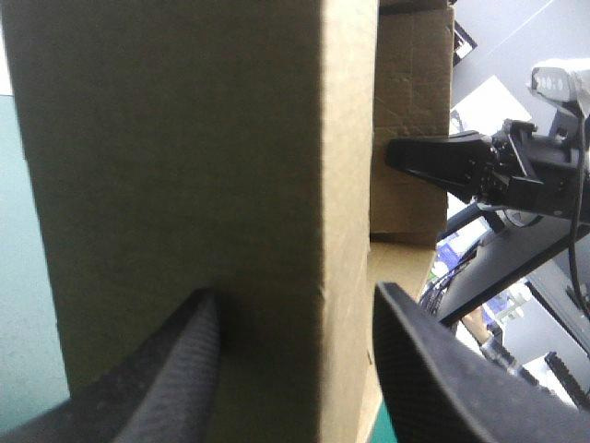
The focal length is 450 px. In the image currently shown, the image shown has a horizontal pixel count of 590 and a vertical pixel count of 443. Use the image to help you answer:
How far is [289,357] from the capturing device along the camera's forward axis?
11.7 cm

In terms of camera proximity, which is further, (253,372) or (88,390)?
(253,372)

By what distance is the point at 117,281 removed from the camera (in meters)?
0.133

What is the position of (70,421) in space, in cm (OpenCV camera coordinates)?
(-3.1, 3.1, 6.4)

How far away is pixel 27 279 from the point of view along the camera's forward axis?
0.455 m

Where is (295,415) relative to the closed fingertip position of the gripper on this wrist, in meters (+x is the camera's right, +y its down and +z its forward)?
(0.000, 0.026, 0.002)

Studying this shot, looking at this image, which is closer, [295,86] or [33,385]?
[295,86]

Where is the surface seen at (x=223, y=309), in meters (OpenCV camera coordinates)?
(-0.018, 0.029, 0.120)

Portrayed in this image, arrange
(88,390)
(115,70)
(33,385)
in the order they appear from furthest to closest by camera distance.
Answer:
(33,385) → (115,70) → (88,390)

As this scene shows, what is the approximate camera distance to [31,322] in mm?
432

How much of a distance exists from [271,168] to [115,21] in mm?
51

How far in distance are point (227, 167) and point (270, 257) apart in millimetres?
24

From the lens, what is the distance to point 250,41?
9.8cm

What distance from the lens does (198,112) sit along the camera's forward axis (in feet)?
0.351

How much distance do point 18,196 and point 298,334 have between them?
500mm

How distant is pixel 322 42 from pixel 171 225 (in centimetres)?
6.0

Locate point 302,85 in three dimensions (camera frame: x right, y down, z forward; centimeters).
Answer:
(0.2, -2.4, 9.6)

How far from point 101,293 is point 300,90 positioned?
8.8cm

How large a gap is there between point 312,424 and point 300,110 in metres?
0.082

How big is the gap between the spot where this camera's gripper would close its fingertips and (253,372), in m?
0.019

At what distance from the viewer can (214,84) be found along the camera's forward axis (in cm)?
10.3

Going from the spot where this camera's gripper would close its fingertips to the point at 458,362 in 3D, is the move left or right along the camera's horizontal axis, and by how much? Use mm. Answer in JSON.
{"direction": "right", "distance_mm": 27}

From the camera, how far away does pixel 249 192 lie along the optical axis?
0.353ft

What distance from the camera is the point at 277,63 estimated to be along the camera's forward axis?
0.317 feet

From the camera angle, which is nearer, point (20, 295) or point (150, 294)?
point (150, 294)

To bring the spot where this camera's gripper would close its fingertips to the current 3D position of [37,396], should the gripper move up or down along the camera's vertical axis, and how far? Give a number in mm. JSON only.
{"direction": "down", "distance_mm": 138}

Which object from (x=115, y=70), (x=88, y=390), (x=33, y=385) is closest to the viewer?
(x=88, y=390)
